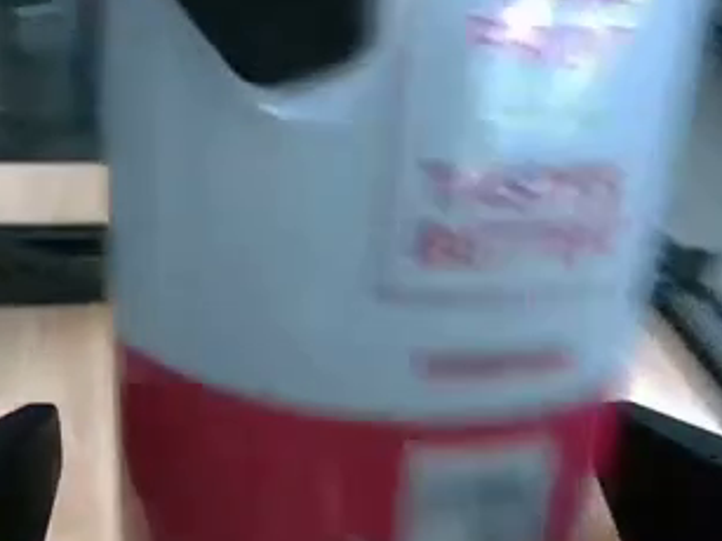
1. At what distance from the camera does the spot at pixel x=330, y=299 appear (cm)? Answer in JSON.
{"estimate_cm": 7}
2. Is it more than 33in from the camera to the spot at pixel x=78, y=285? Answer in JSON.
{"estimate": false}
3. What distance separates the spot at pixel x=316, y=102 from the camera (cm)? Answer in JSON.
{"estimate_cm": 6}
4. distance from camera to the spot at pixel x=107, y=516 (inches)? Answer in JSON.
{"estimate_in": 16}
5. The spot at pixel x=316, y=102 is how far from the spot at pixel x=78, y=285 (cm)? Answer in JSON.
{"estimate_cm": 51}
